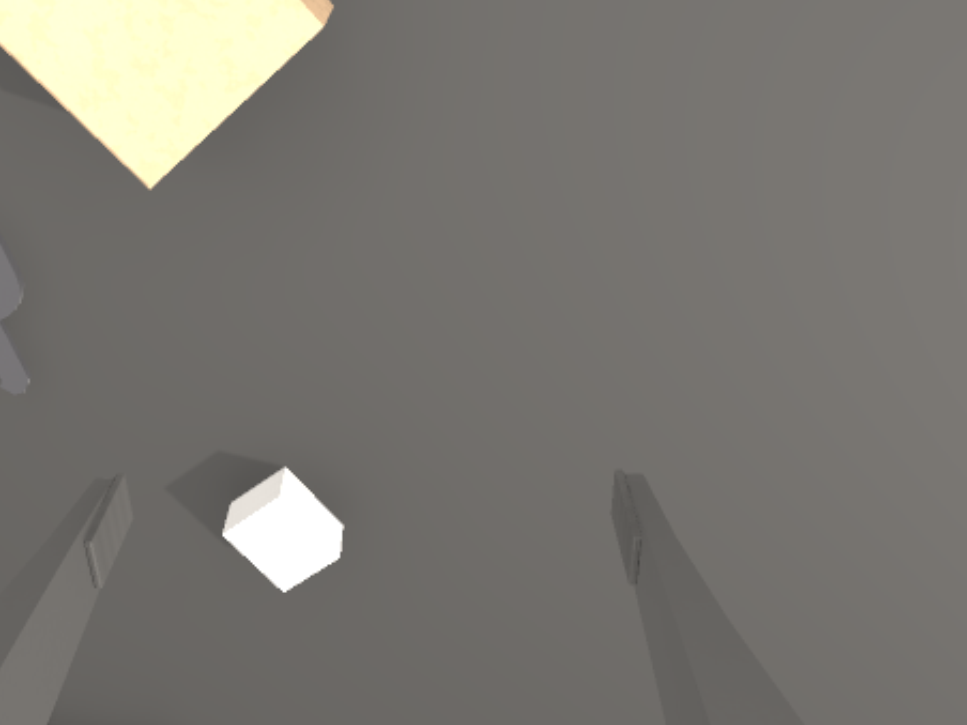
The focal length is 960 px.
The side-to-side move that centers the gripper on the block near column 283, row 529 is 1.2 in to the left.
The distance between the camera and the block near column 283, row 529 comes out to 9.5 in.
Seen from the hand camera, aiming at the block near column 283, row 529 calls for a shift down.
